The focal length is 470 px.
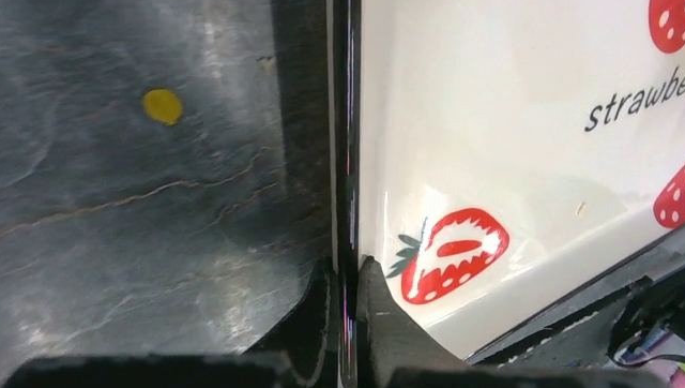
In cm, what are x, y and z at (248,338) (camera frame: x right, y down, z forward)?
(-3.1, 4.8, 15.4)

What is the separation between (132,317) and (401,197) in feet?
0.285

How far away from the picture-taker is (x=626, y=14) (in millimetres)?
162

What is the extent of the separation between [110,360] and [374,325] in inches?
2.51

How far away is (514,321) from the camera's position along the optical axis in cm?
23.0

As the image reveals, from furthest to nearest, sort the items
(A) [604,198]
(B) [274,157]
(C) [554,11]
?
(A) [604,198], (C) [554,11], (B) [274,157]

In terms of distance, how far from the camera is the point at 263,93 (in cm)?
11.2

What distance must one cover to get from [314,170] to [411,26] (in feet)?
0.151

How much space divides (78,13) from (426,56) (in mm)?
82

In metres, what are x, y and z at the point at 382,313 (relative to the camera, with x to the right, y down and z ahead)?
(0.009, 0.026, 0.098)

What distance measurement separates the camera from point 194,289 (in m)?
0.132

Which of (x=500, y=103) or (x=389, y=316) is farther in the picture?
(x=500, y=103)

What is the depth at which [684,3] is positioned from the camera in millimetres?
177

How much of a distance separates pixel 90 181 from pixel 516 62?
12.5 cm

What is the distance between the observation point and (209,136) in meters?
0.110

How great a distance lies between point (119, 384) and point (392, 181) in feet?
0.388

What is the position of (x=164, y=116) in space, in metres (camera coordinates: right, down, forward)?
(-0.038, -0.017, 0.102)

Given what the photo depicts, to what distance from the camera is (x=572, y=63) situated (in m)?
0.161

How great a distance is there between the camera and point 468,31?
130 mm

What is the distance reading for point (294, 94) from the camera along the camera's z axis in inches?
4.55

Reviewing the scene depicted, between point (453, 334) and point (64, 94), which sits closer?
point (64, 94)

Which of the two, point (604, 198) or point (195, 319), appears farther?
point (604, 198)

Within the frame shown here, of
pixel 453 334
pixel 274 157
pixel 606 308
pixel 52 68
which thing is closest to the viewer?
pixel 52 68
